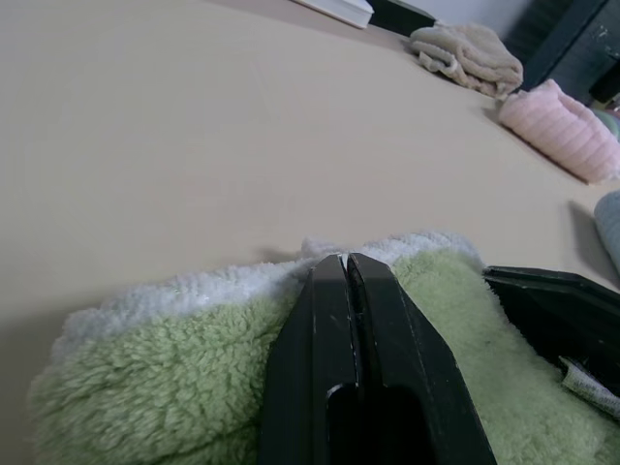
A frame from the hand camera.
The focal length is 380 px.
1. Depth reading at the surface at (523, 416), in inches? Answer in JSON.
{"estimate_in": 3.8}
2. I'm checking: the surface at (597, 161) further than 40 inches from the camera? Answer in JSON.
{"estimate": false}
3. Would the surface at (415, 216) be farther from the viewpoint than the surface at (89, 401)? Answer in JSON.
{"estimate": true}
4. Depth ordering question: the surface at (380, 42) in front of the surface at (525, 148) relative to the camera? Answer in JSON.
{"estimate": false}
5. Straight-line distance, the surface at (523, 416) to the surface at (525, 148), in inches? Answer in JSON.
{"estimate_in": 15.7}
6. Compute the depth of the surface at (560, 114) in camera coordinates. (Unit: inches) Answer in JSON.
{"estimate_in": 16.8}
